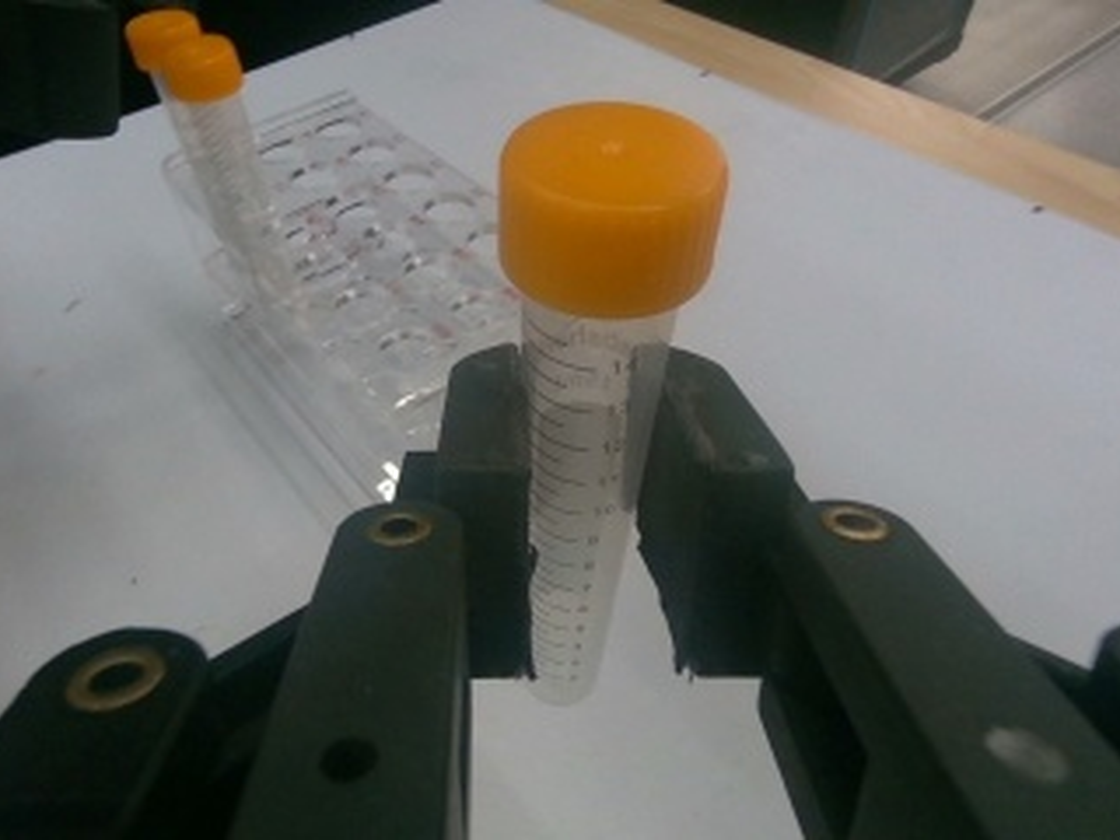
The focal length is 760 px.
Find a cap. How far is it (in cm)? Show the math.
Location: (201, 61)
Edge pixels: (165, 83), (235, 59)
Apparent size = √((235 − 165)² + (83 − 59)²) = 74 px
Real size ≈ 2.1 cm
Distance from the camera = focal length × real size / apparent size = 760 × 2.1 / 74 = 21.6 cm
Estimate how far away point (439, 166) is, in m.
0.267
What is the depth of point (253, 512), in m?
0.256
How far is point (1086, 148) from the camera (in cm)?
168.3
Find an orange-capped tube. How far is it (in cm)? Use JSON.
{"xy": [614, 173], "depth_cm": 5.8}
